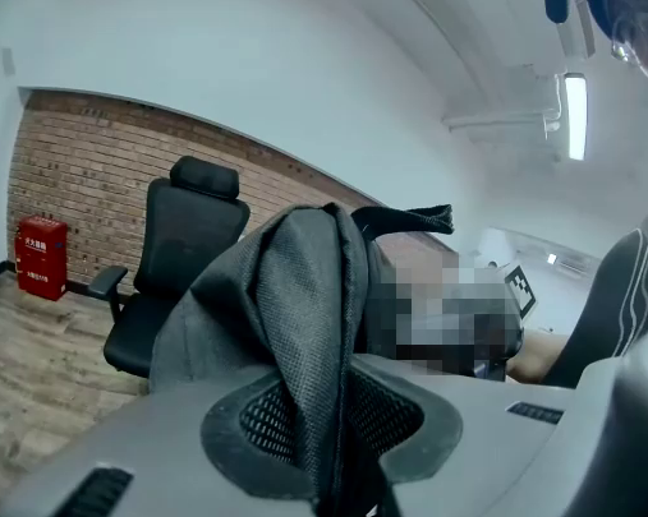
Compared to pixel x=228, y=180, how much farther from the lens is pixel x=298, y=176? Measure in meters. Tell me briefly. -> 0.56 metres.
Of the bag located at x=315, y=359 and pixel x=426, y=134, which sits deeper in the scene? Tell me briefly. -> Pixel x=426, y=134 is the farther one.
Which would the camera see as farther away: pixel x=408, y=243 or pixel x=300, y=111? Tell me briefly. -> pixel x=408, y=243
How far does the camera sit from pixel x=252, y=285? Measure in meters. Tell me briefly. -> Its depth is about 0.10 metres.
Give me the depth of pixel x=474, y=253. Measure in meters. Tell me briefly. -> It's 2.93 metres away.
